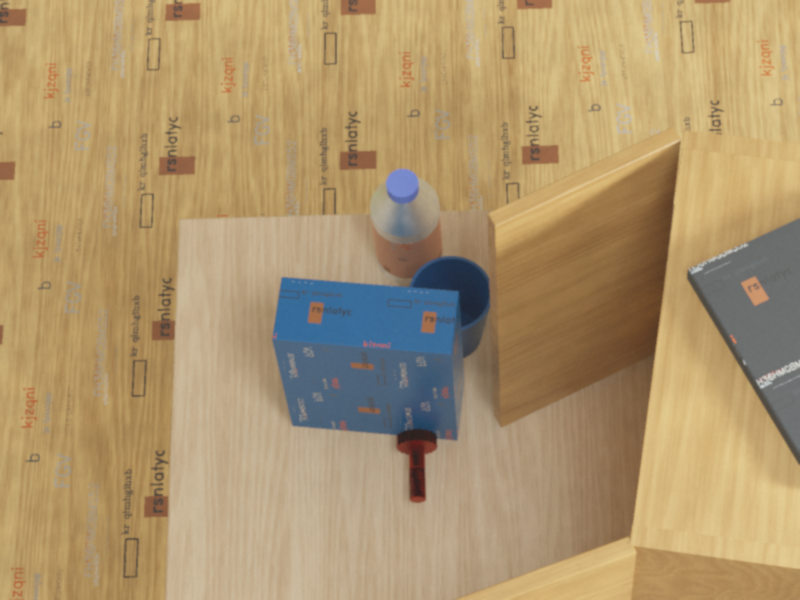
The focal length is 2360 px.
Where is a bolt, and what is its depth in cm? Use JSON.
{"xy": [416, 452], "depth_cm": 220.9}
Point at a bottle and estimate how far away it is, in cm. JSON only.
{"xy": [405, 225], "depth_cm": 221.6}
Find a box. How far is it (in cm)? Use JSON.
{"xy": [370, 356], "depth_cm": 208.7}
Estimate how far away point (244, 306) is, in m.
2.31
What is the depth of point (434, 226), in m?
2.24
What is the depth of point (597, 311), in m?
2.11
